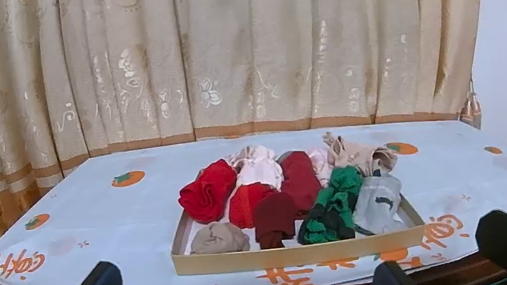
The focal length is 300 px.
**Tell me if the pale cloth seen at <217, 237> would slide into a 2 centimetres opening without touching the sides.**
no

**How far off is the shallow cardboard tray from whoever took this picture in centimeters?**
about 32.9 centimetres

